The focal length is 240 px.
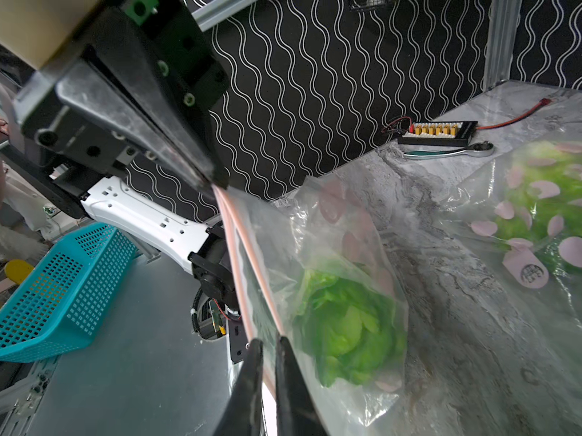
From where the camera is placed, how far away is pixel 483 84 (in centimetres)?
70.2

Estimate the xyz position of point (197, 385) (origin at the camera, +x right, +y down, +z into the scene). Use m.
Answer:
(-0.148, 0.245, 0.377)

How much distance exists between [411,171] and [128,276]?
29.30 inches

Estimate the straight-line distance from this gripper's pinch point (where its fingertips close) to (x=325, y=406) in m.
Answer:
0.149

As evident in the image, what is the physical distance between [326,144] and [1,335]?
0.909m

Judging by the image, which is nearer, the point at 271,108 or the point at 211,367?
the point at 211,367

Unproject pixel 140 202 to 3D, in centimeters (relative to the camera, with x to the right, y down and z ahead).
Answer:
(-22.6, -2.1, 34.8)

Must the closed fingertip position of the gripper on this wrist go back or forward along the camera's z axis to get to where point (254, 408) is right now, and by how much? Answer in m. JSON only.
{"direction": "back", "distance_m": 0.033}

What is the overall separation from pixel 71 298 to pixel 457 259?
28.29 inches

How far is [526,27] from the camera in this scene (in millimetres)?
589

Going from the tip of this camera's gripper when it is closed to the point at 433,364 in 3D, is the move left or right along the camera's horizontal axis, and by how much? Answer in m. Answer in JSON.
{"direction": "right", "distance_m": 0.174}

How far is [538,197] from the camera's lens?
303mm

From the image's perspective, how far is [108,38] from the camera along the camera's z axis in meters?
0.097

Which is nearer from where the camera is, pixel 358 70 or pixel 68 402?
pixel 68 402

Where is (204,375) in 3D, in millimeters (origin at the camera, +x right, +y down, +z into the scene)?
(-140, 235, 385)

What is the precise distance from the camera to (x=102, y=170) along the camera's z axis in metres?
0.141

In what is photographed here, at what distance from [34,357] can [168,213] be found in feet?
1.687

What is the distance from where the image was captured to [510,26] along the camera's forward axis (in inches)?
23.90

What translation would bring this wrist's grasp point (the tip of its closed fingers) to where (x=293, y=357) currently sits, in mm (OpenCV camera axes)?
(8, -6, -15)

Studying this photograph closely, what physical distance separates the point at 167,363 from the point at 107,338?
0.658 ft

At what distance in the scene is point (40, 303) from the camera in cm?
61.6

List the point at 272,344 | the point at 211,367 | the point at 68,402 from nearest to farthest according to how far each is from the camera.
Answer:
the point at 272,344 < the point at 211,367 < the point at 68,402

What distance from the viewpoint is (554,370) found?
27.6 cm

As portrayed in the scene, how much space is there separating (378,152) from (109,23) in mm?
614

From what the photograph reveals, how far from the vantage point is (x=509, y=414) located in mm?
264

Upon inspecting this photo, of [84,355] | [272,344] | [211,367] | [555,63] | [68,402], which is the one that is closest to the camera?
[272,344]

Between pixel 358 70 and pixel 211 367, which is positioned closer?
pixel 211 367
